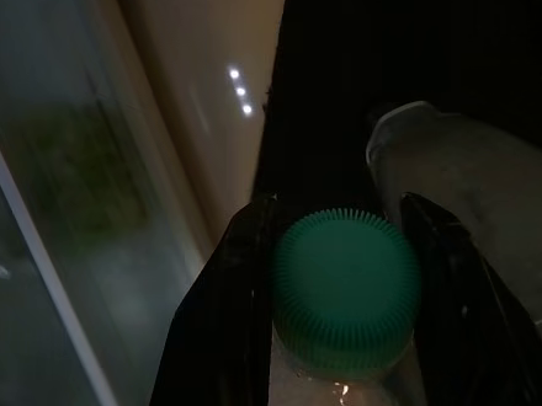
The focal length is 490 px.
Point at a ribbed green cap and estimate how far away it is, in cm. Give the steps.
Position in the image: (345, 267)
Opposite edges: (346, 209), (346, 377)
Size in pixels = 377 - 209 = 168 px
Real size ~ 3.0 cm
Depth = focal length * real size / size in pixels = 490 * 3.0 / 168 = 8.8 cm
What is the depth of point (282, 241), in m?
0.093
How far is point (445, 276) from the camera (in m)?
0.080
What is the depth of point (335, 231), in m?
0.093
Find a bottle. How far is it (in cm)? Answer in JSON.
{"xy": [345, 373], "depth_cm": 8.4}
